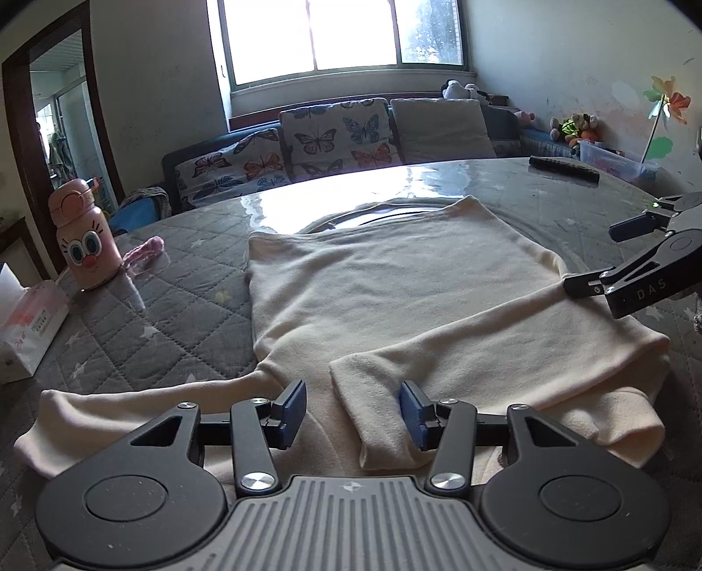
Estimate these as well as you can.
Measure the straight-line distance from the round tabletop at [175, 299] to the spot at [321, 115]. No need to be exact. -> roughly 161 cm
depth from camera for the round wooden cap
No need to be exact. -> This photo doesn't show any round wooden cap.
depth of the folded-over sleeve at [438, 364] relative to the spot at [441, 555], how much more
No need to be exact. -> roughly 14 cm
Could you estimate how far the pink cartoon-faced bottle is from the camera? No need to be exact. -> roughly 31 cm
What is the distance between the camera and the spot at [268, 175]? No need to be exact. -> roughly 155 cm
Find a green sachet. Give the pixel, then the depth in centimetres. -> I don't see a green sachet.
